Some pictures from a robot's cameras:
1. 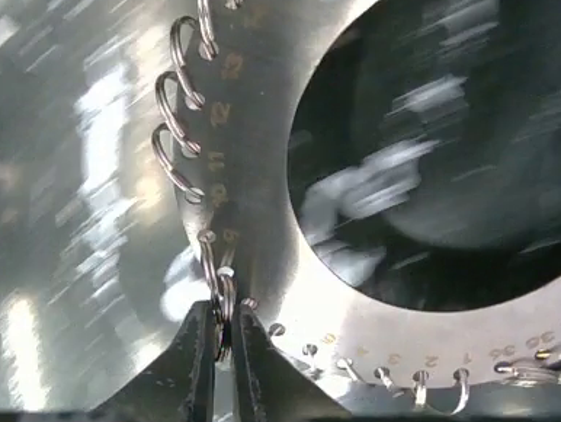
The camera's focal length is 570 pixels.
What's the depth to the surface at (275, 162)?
15.8 centimetres

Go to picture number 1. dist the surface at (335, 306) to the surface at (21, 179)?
10.9 centimetres

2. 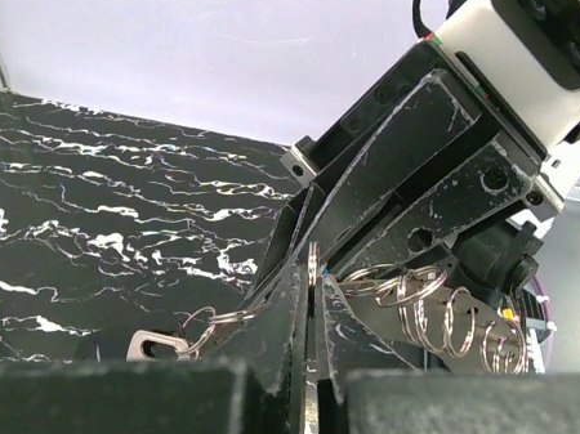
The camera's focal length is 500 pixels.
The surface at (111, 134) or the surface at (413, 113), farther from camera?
the surface at (111, 134)

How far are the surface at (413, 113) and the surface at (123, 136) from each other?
67.7 centimetres

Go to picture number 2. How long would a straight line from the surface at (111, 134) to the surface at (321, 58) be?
33.2 centimetres

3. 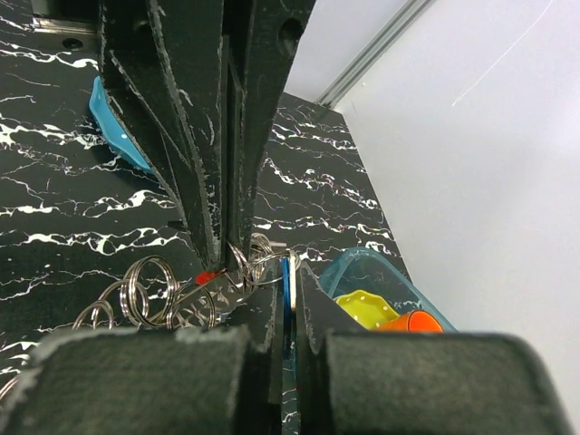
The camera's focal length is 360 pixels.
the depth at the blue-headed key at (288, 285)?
11.0 centimetres

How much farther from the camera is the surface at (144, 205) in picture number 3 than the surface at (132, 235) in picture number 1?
25.8 centimetres

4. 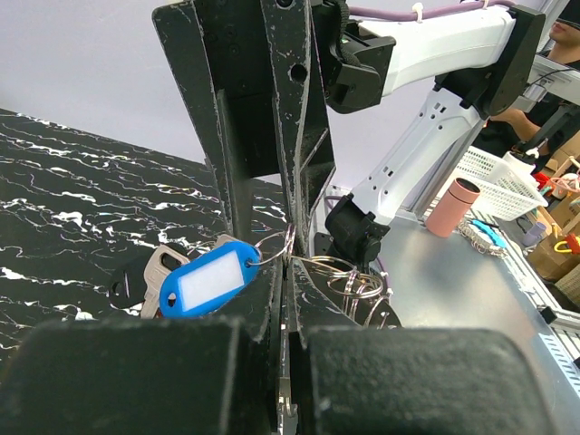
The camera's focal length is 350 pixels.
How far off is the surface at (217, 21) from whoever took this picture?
16.4 centimetres

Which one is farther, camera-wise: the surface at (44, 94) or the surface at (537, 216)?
the surface at (537, 216)

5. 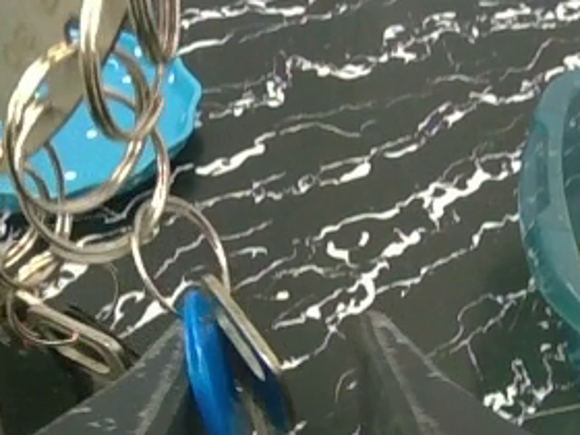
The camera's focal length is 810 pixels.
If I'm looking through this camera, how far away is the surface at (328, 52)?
65.1 centimetres

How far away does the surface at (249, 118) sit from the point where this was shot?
58.0 centimetres

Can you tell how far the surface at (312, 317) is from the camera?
44.2 centimetres

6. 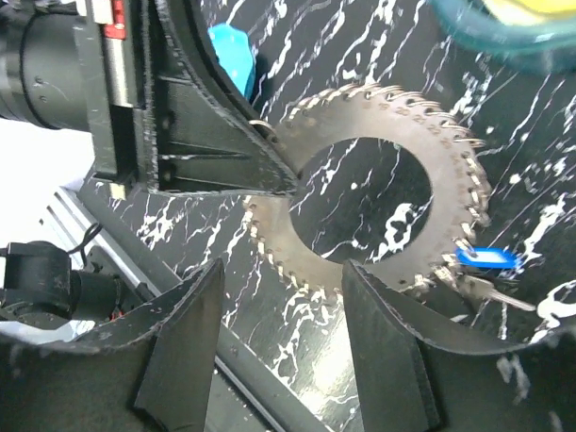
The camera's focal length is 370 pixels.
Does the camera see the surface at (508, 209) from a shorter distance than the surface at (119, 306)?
yes

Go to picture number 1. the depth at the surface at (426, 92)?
15.0 centimetres

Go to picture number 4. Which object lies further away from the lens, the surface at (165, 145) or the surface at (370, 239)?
the surface at (165, 145)

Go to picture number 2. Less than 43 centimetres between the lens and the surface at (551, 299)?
no

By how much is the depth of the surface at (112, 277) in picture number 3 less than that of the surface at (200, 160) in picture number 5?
16.7 centimetres

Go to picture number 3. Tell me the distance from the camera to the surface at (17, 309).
31.4 centimetres

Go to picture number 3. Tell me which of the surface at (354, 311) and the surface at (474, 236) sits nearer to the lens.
the surface at (354, 311)

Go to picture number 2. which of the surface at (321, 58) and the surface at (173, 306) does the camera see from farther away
the surface at (321, 58)

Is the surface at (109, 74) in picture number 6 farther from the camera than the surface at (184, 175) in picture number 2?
no

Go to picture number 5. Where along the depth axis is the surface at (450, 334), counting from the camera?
43.6 centimetres

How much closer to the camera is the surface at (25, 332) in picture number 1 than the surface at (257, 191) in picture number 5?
31.0 centimetres

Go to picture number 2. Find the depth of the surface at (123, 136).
76.7 centimetres

